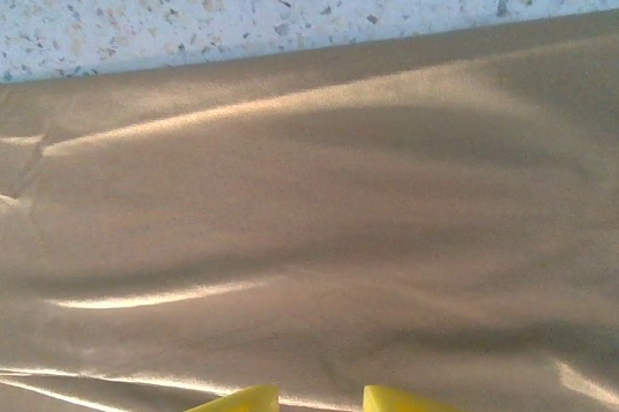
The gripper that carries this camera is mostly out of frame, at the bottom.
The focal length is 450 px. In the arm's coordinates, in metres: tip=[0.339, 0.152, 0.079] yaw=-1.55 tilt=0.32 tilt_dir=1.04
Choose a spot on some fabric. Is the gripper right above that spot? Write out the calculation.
Fabric: at (439, 217)
Going straight down, the gripper lands at: (372, 284)
Gap right in the image ≈ 0.021 m
Gap up in the image ≈ 0.025 m
Image right, in the arm's axes = (cos(yaw), sin(yaw)) = (cos(-1.55), sin(-1.55)) = (0.021, -1.000)
Image up, in the arm's axes = (-sin(yaw), cos(yaw)) = (1.000, 0.021)
Move = gap right × image right + gap up × image up = 0.021 × (0.021, -1.000) + 0.025 × (1.000, 0.021) = (0.025, -0.020) m
Goal = tip + move = (0.339, 0.152) + (0.025, -0.020) = (0.364, 0.132) m
Distance to move = √(0.025² + (-0.020)²) = 0.032 m
Lined up (within 0.02 m)? 0.032 ≥ 0.02, so no
